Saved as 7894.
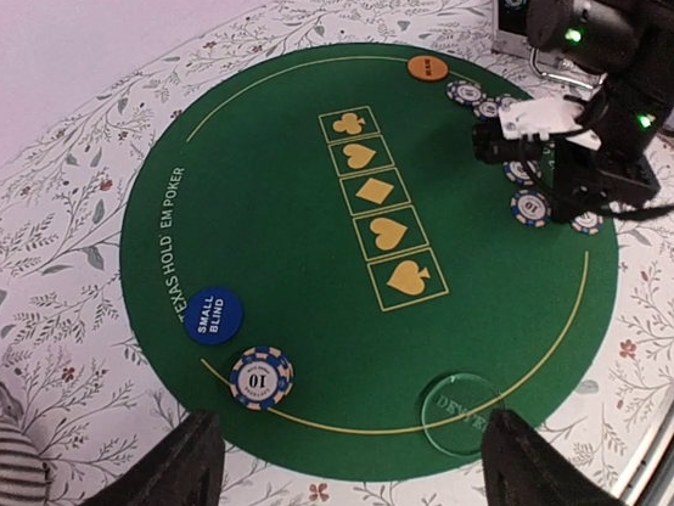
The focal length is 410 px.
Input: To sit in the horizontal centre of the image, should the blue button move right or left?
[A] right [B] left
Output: [A] right
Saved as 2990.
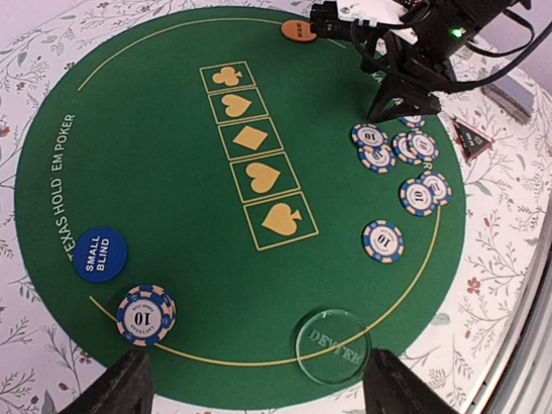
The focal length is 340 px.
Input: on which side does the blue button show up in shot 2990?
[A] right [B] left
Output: [B] left
